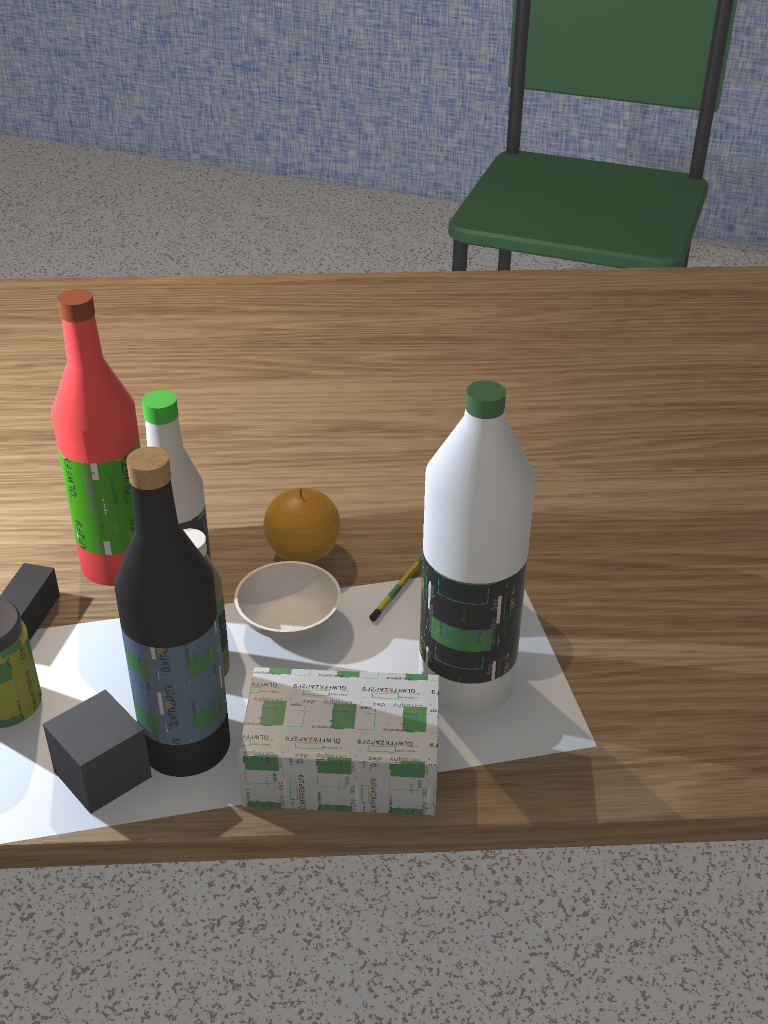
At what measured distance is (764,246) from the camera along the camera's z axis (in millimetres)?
3261

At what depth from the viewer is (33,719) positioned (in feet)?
3.541

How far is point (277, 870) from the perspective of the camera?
1.699 meters

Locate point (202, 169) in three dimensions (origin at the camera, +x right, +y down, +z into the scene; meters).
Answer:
(-0.541, -1.021, 3.651)

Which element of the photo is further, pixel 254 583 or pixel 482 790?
pixel 254 583

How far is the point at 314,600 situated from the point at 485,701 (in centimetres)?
21.1

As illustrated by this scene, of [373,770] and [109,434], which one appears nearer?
[373,770]

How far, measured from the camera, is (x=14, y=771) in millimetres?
1033

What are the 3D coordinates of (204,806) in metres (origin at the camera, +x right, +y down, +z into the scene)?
(-0.147, 0.242, 1.005)

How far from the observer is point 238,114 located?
3549 mm

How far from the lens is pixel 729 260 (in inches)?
125.96

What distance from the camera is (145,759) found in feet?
3.323

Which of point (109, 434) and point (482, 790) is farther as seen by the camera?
point (109, 434)

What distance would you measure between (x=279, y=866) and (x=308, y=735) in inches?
31.10

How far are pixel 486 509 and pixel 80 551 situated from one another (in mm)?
465

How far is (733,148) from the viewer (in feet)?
10.298

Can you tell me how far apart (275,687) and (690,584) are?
453mm
